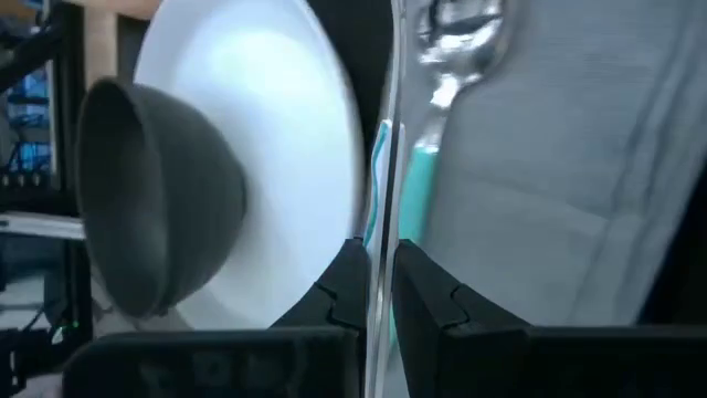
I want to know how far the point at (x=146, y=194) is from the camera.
About 0.270m from the camera.
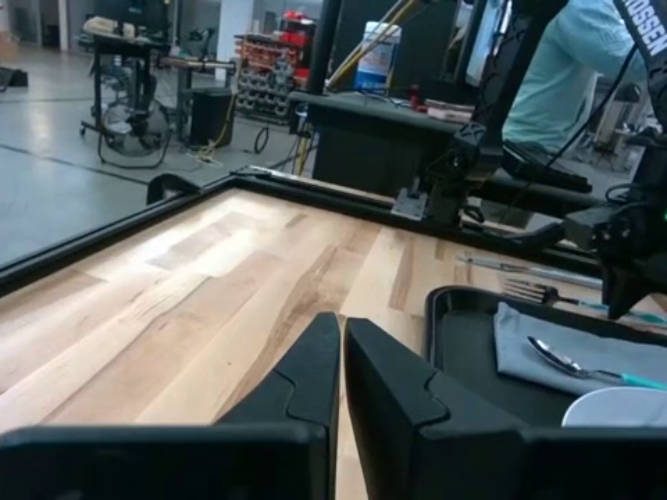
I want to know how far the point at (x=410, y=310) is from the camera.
About 0.498m from the camera.
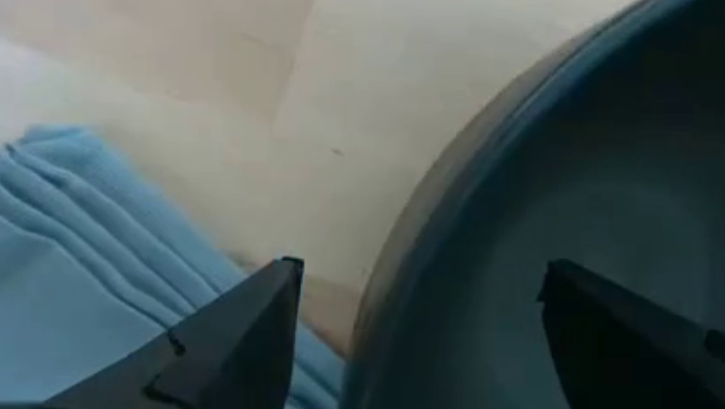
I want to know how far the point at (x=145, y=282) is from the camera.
About 0.132m from the camera.
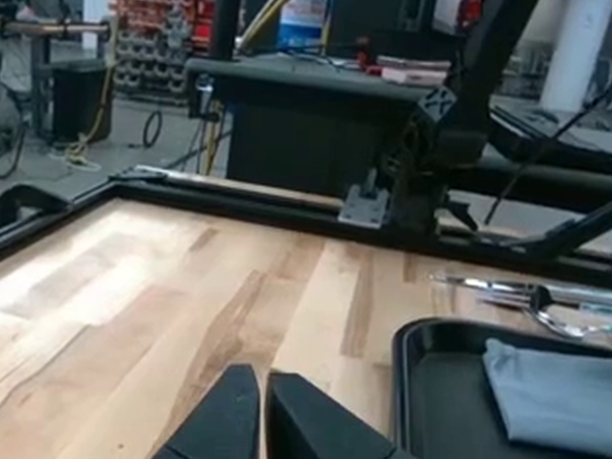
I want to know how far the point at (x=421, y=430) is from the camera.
About 0.418m from the camera.
